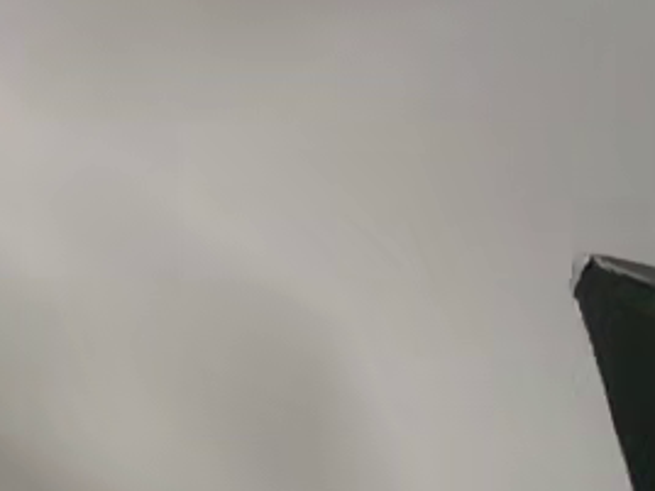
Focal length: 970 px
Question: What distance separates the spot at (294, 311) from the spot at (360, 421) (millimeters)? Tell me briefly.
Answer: The distance of the spot at (294, 311) from the spot at (360, 421) is about 20 millimeters.

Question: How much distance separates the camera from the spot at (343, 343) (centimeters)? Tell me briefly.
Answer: From where the picture was taken, the spot at (343, 343) is about 15.7 centimeters away.

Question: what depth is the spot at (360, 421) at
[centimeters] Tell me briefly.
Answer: Seen from the camera, the spot at (360, 421) lies at a depth of 15.2 centimeters.

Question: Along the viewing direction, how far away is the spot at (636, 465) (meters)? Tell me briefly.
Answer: Measured from the camera, the spot at (636, 465) is 0.096 meters away.

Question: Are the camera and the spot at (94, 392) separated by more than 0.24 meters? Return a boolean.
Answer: false

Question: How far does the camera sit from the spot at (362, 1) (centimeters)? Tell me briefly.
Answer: The distance from the camera to the spot at (362, 1) is 18.9 centimeters.

